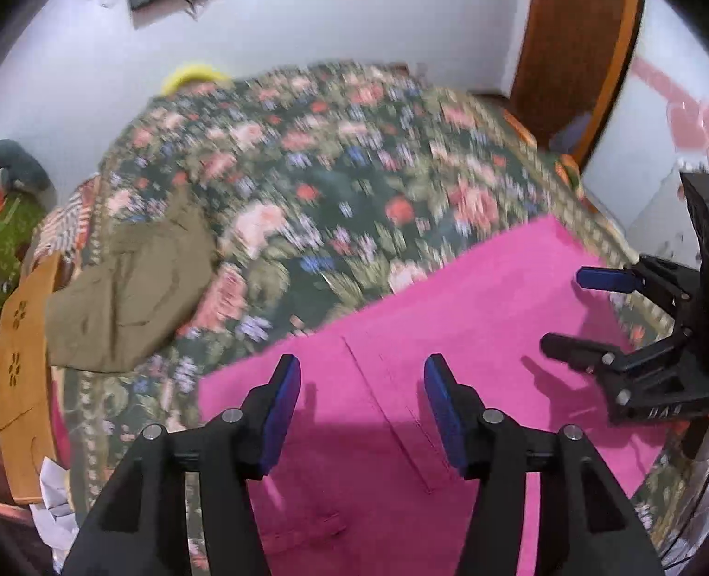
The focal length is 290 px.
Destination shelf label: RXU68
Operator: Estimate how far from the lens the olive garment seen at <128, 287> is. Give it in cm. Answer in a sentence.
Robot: From the lens, the olive garment seen at <128, 287> is about 29.0 cm away.
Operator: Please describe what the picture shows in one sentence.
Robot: The picture shows black robotic grippers above a bright pink cloth spread on a dark floral cover, with an olive-coloured cloth lying to the left.
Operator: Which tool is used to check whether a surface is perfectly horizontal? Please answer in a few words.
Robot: A spirit level.
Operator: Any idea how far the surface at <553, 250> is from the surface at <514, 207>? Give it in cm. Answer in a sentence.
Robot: Between the surface at <553, 250> and the surface at <514, 207>, the distance is 7.4 cm.
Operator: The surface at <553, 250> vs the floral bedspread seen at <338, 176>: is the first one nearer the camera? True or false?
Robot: true
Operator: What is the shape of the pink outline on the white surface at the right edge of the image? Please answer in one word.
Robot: Heart
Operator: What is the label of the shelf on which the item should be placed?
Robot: The destination shelf label is RXU68.
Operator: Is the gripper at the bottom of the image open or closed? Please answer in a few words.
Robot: It is open.
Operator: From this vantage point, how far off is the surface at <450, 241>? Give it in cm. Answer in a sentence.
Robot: The surface at <450, 241> appears at a camera distance of 24.4 cm.
